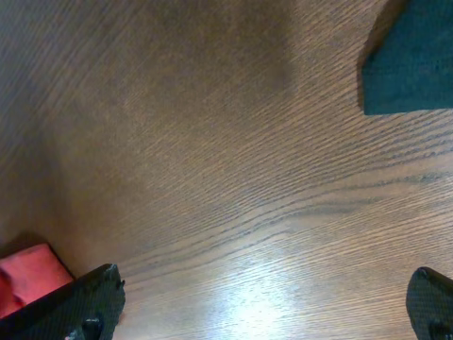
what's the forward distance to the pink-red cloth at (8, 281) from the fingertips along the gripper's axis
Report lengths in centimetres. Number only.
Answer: 16.0
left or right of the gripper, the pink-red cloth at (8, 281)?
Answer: left
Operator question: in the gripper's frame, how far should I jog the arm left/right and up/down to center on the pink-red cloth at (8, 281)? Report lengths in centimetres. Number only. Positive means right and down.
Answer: -26.3, 16.2
